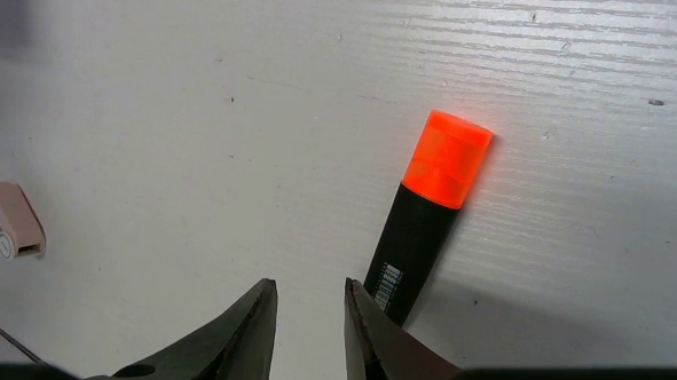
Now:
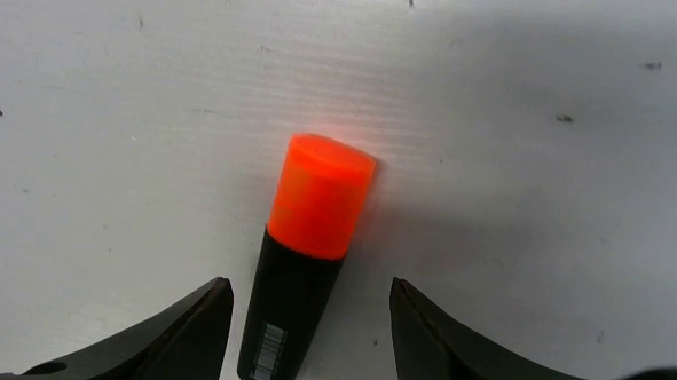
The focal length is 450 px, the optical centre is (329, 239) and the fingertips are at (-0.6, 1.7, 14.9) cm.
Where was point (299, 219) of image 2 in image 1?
[427, 171]
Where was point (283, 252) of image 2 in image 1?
[412, 198]
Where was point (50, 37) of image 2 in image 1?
[279, 48]
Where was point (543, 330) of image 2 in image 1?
[635, 300]
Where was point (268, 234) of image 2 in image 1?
[402, 185]
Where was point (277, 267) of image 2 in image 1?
[405, 213]
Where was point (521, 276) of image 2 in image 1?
[613, 244]
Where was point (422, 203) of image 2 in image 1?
[528, 172]
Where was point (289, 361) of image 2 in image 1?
[400, 302]
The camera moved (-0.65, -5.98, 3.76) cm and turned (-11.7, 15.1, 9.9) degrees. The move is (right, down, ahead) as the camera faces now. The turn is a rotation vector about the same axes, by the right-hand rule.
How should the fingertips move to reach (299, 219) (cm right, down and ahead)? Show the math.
Same point in image 1: (427, 171)
Lens distortion: small
With the camera's turn undone = (427, 171) rotated by (11.7, -15.1, -9.9) degrees = (287, 68)
Parallax in y = 68 - 219 = -151 px
Pixels from centre = 68 - 239 = -171 px
Depth = (focal length × move down - pixels from centre × move ahead) / parallax = (450 × (-5.98) - (-171) × 3.76) / (-151) = (-2691 - (-642.96)) / (-151) = -2048.04 / (-151) = 13.6 cm
Right of the camera = (x - centre x) × depth / focal length = (299 - 329) × 13.6 / 450 = -0.9 cm
Down from the camera = (y - centre y) × depth / focal length = (219 - 239) × 13.6 / 450 = -0.6 cm
Offset = (right, down, depth) - fingertips = (-0.9, -0.6, 13.6) - (-0.6, 1.7, 14.9) = (-0.3, -2.3, -1.3) cm
Between the fingers? no
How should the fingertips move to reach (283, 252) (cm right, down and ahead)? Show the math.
Same point in image 1: (412, 198)
Lens distortion: small
With the camera's turn undone = (412, 198) rotated by (11.7, -15.1, -9.9) degrees = (277, 99)
Parallax in y = 99 - 252 = -153 px
Pixels from centre = 99 - 239 = -140 px
Depth = (focal length × move down - pixels from centre × move ahead) / parallax = (450 × (-5.98) - (-140) × 3.76) / (-153) = (-2691 - (-526.4)) / (-153) = -2164.6 / (-153) = 14.1 cm
Right of the camera = (x - centre x) × depth / focal length = (283 - 329) × 14.1 / 450 = -1.4 cm
Down from the camera = (y - centre y) × depth / focal length = (252 - 239) × 14.1 / 450 = 0.4 cm
Offset = (right, down, depth) - fingertips = (-1.4, 0.4, 14.1) - (-0.6, 1.7, 14.9) = (-0.8, -1.3, -0.8) cm
Between the fingers? maybe
